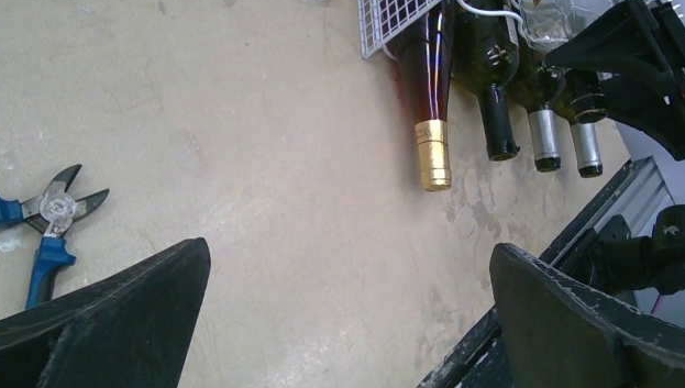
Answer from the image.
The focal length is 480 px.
**Question:** Give me the direct distance from the surface at x=168, y=277 to the surface at x=600, y=376. (Unit: mm) A rough figure will do.
**Answer:** 97 mm

**Question:** Compute the depth difference, the surface at x=472, y=368 minus the surface at x=600, y=376. (Unit: mm) A rough figure will do.
**Answer:** 373 mm

**Question:** What's the range from the camera to the surface at x=559, y=289 in mm? A rough figure will do.
**Answer:** 98 mm

**Question:** Tell me which of the surface at x=285, y=253 and the surface at x=168, y=277 sits nearer to the lens.
**Answer:** the surface at x=168, y=277

**Question:** Is it the surface at x=223, y=2 or the surface at x=72, y=384 that's closer to the camera?
**Answer:** the surface at x=72, y=384

